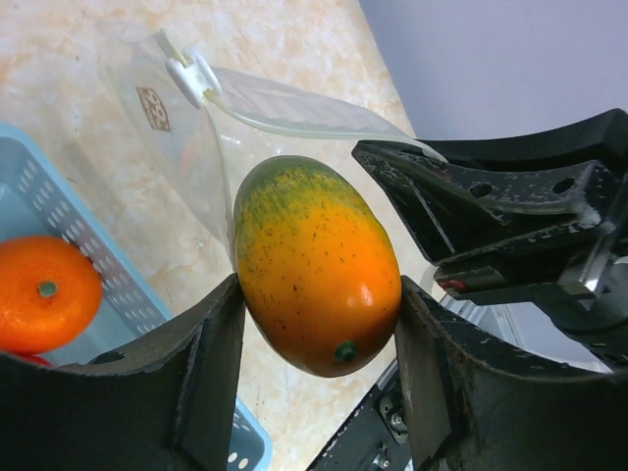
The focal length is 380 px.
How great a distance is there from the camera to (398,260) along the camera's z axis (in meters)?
0.57

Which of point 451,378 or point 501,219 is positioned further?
point 501,219

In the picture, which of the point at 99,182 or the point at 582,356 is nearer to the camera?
the point at 99,182

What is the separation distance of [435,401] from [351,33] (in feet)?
2.04

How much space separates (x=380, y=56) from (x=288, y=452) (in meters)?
0.59

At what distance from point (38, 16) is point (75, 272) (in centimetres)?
22.8

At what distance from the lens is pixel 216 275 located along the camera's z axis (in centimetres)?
37.9

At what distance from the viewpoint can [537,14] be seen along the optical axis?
1.740 ft

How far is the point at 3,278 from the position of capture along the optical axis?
0.23 meters

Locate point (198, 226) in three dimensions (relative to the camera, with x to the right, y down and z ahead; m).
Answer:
(-0.118, -0.010, 0.376)

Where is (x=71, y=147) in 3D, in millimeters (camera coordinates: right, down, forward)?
(-205, -73, 314)

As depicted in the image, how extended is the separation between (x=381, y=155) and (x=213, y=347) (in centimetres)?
13.7

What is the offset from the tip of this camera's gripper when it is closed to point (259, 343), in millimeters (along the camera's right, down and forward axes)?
(-63, 93, 248)

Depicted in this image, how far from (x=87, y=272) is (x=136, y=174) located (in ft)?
0.39

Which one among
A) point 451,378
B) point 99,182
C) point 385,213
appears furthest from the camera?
point 385,213

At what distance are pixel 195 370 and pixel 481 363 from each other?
59 millimetres

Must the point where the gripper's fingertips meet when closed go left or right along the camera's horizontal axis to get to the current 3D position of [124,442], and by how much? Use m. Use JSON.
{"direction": "left", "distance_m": 0.031}

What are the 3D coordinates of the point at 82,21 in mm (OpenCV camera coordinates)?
(-210, -191, 337)

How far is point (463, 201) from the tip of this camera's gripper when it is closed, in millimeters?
80

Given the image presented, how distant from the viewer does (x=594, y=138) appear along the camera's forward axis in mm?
139

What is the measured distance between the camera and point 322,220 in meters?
0.12

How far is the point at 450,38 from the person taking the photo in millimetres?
611

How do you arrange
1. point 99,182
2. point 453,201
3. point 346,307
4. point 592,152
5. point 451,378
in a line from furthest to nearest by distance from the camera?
point 99,182, point 453,201, point 592,152, point 346,307, point 451,378

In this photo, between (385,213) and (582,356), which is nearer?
(385,213)

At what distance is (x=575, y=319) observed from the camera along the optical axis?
0.17 metres

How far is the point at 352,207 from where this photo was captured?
128mm

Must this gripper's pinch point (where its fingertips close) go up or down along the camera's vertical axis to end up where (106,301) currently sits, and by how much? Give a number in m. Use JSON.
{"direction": "down", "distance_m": 0.033}
